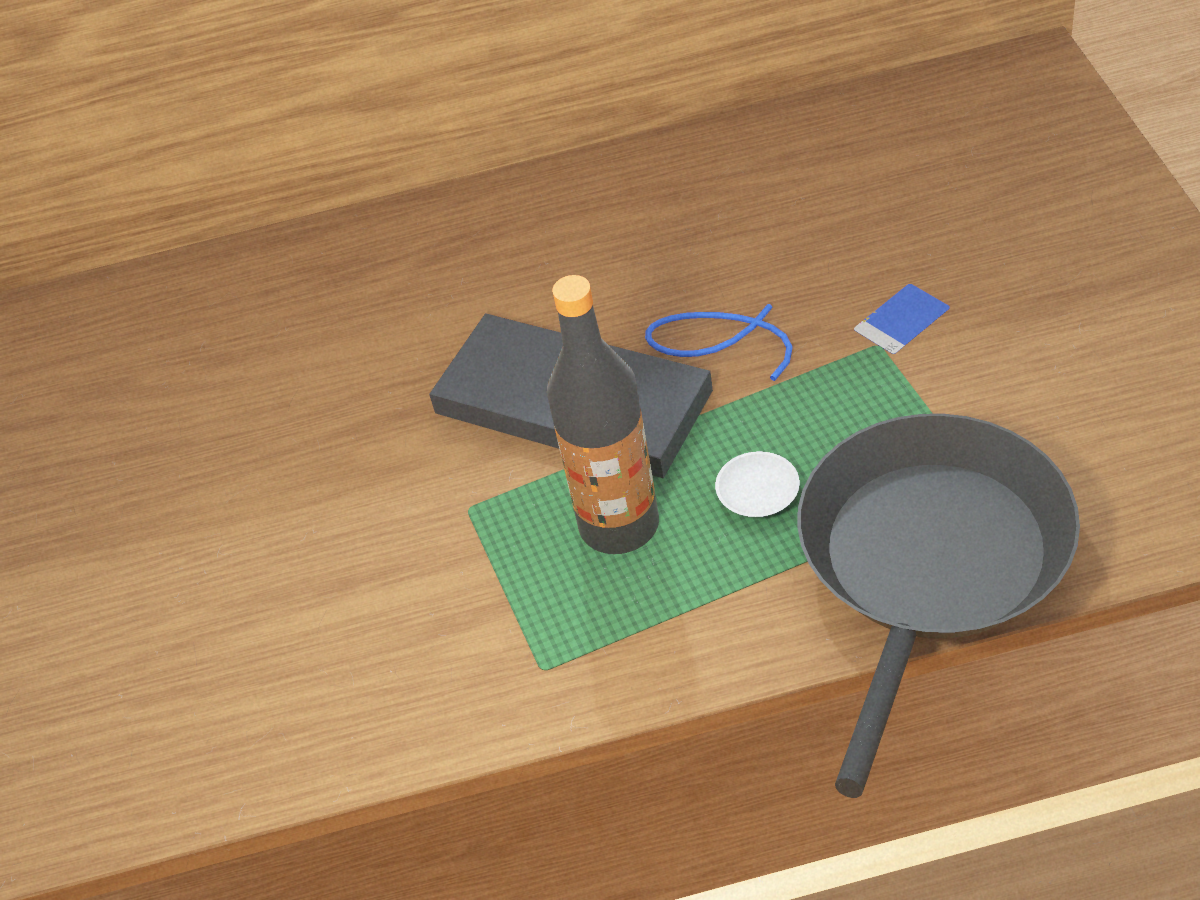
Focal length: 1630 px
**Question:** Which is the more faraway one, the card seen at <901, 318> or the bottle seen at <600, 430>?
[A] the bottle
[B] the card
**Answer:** B

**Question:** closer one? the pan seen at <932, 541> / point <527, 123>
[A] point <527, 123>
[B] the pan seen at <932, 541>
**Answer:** B

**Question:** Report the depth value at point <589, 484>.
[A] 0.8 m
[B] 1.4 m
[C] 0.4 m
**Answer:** B

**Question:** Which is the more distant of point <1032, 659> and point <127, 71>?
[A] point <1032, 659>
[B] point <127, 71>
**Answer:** A

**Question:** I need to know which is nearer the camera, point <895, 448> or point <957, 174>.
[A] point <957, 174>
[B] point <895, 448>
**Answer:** B

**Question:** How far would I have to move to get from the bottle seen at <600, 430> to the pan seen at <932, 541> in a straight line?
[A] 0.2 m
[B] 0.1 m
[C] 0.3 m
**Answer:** C

